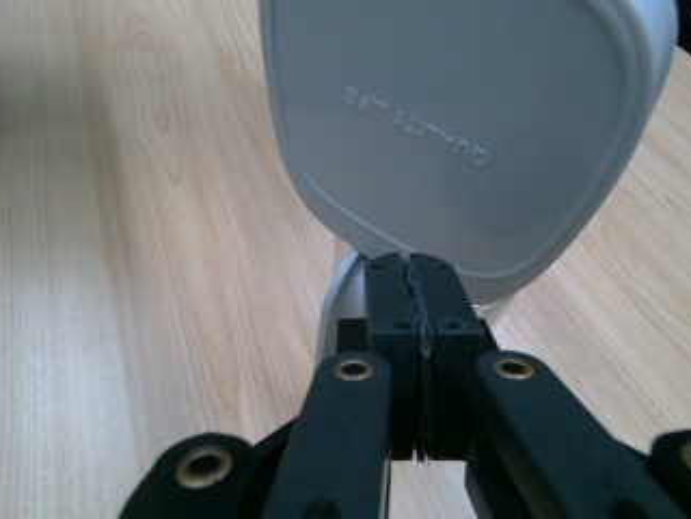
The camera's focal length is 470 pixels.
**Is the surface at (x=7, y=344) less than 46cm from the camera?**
yes

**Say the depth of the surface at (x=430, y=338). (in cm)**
Looks like 7.9cm.

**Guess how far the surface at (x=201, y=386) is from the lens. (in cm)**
The camera is 20.3cm from the surface at (x=201, y=386).

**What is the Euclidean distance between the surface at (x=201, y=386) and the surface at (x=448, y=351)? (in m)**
The distance is about 0.153m.

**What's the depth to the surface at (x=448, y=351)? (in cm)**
I'd say 7.7cm.

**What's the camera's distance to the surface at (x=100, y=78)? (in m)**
0.330m.

